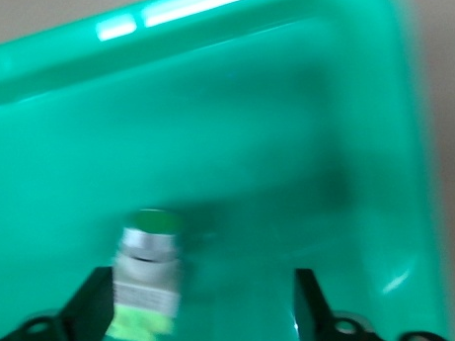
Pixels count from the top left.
- Along the approach vector, what's the offset from the TCP to the tray @ [304, 94] (millimeters)? Answer in a sentence.
- The tray @ [304, 94] lies ahead of the gripper tips, along the gripper axis, by 29 millimetres.
- Gripper needs to go left or right to reach the tray @ [304, 94]? Answer in a sentence.
- To center on the tray @ [304, 94], the arm must translate right.
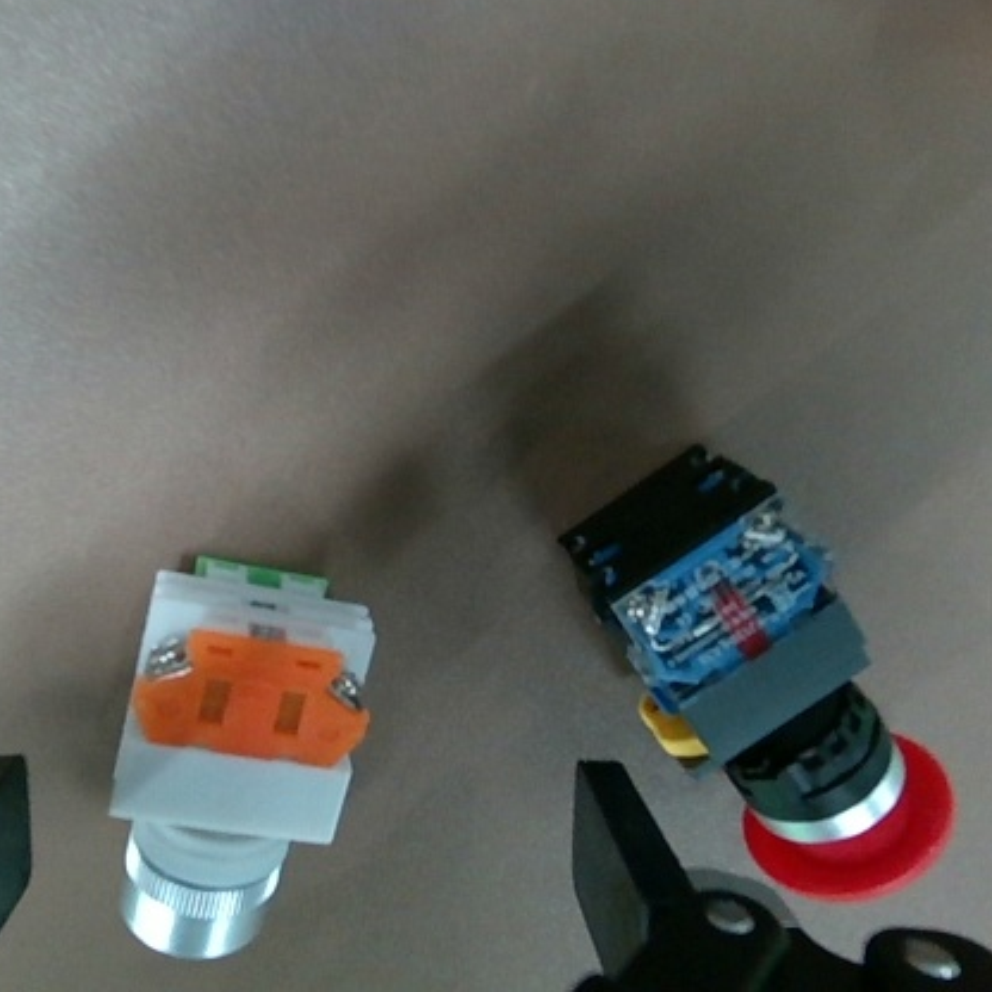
- Gripper needs to go left or right to reach the red-capped switch @ [773, 683]? Answer in a sentence.
- To center on the red-capped switch @ [773, 683], the arm must translate right.
